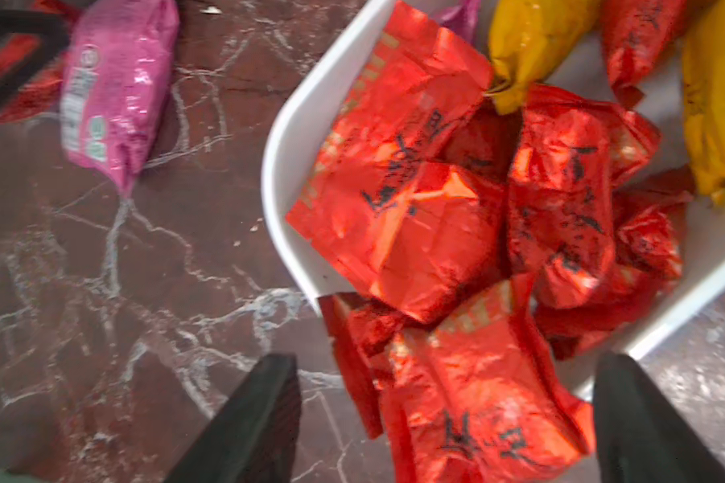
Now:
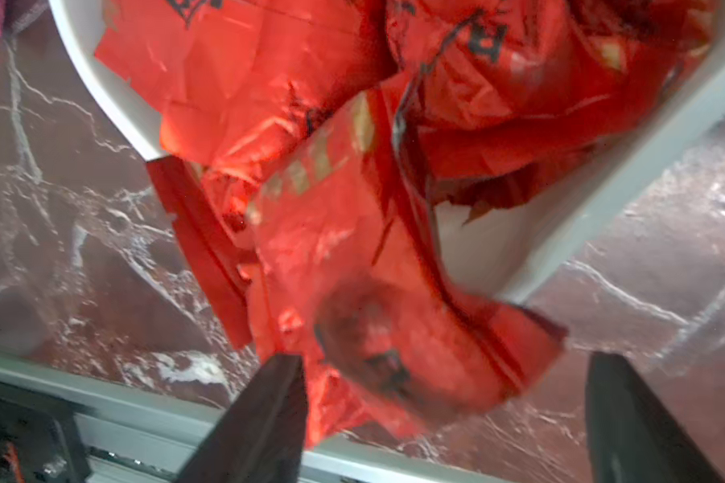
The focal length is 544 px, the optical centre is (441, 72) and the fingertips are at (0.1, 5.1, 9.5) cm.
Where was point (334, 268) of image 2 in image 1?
[487, 377]
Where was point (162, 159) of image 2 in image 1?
[327, 297]
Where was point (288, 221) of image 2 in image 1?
[460, 347]
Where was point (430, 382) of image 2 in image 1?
[538, 448]
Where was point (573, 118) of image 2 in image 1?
[607, 310]
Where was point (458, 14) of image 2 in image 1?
[554, 244]
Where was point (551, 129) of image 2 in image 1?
[596, 315]
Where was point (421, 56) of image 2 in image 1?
[536, 264]
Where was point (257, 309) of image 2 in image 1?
[387, 411]
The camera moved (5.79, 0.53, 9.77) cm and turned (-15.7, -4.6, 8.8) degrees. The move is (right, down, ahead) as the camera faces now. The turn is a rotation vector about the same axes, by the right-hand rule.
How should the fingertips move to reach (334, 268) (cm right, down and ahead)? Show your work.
Same point in image 1: (487, 377)
Lens distortion: small
With the camera's turn undone = (487, 377) rotated by (15.7, 4.6, -8.8) degrees = (556, 194)
Parallax in x = 556 - 334 = 222 px
Pixels from centre = 556 - 441 = 115 px
Depth = (focal length * move right - pixels from centre * move ahead) / parallax = (544 * 5.79 - 115 * 9.77) / 222 = (3149.76 - 1123.55) / 222 = 2026.21 / 222 = 9.1 cm
Right of the camera: about -1.8 cm
Down from the camera: about 3.1 cm
From the fingertips = (right, down, depth) - fingertips = (-1.8, 3.1, 9.1) - (0.1, 5.1, 9.5) = (-1.9, -2.0, -0.4) cm
Between the fingers? no
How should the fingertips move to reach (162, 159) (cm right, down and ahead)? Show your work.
Same point in image 1: (327, 297)
Lens distortion: small
With the camera's turn undone = (327, 297) rotated by (15.7, 4.6, -8.8) degrees = (400, 146)
Parallax in x = 400 - 162 = 238 px
Pixels from centre = 400 - 441 = -41 px
Depth = (focal length * move right - pixels from centre * move ahead) / parallax = (544 * 5.79 - (-41) * 9.77) / 238 = (3149.76 - (-400.57)) / 238 = 3550.33 / 238 = 14.9 cm
Right of the camera: about -7.6 cm
Down from the camera: about 2.2 cm
From the fingertips = (right, down, depth) - fingertips = (-7.6, 2.2, 14.9) - (0.1, 5.1, 9.5) = (-7.7, -2.9, 5.4) cm
Between the fingers? no
